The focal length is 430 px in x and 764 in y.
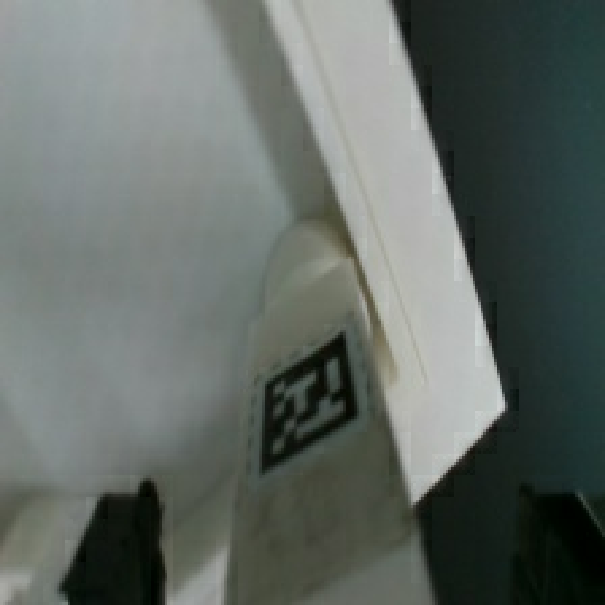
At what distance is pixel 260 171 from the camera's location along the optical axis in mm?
144

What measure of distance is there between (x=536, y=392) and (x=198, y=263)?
136 millimetres

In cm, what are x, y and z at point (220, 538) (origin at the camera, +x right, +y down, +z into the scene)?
(-3.0, 4.7, 14.7)

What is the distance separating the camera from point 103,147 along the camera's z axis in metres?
0.14

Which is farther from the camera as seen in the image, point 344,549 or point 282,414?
point 282,414

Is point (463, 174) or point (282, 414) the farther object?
point (463, 174)

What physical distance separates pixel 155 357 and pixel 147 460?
2.4 centimetres

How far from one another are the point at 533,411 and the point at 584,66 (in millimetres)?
77

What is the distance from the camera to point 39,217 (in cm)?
14.2

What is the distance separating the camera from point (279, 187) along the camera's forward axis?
0.479 ft

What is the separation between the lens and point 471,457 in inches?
7.00

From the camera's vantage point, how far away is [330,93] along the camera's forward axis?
0.12 m

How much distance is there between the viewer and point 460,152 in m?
0.15

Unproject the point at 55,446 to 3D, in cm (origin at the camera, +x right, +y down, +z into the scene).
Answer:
(-9.3, 3.1, 15.8)

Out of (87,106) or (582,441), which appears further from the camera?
(582,441)

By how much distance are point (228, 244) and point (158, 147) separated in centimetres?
2.9

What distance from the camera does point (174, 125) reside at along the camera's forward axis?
139 millimetres

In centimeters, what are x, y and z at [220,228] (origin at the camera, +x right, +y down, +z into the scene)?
(-3.0, -1.4, 14.7)

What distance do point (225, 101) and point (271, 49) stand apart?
0.02 meters

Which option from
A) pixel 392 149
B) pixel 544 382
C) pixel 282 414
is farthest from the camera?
pixel 544 382

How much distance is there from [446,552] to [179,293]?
12.8 cm

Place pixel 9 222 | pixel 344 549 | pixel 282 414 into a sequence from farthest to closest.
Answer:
pixel 9 222 > pixel 282 414 > pixel 344 549

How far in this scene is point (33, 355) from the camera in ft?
0.49
